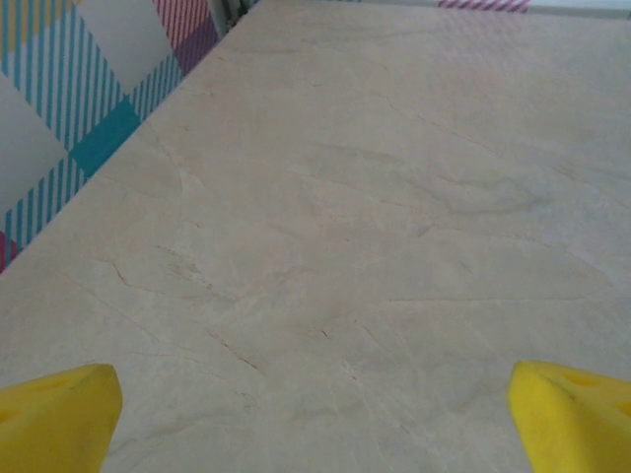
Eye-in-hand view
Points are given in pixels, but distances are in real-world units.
Query: how far is it the point at (501,343) to the point at (544,402)
Result: The actual distance between the point at (501,343) and the point at (544,402) is close to 0.130 m.
Query: Give me the range from the camera to the point at (259,221).
Result: The distance from the camera to the point at (259,221) is 0.260 m.
Query: In terms of distance from the camera, by what margin does the point at (210,229) exceed the point at (544,402)?
Result: The distance from the camera to the point at (210,229) exceeds that to the point at (544,402) by 0.184 m.
Query: What is the true 3D distance from the point at (259,221) to the point at (327,48)?
Result: The vector from the point at (259,221) to the point at (327,48) has a length of 0.217 m.
Query: Of the two, the point at (295,164) and the point at (327,48), which one is farther back?
Result: From the camera's viewpoint, the farther of the point at (295,164) and the point at (327,48) is the point at (327,48).
